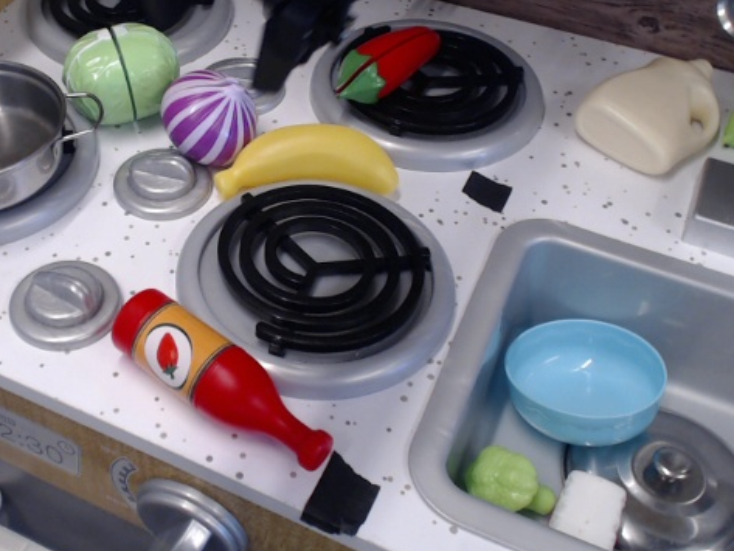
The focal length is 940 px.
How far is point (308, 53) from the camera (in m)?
0.377
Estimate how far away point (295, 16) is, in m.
0.333
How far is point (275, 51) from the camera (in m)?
0.351
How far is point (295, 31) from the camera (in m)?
0.336
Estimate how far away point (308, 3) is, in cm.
33.5
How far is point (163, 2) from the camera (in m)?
0.385
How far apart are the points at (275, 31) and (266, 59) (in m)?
0.017
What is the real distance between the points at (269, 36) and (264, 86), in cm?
2.9
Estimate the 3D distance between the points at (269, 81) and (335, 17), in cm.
4.3
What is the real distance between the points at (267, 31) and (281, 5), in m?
0.012
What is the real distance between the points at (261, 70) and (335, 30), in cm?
4.0
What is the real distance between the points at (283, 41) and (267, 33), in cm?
0.7
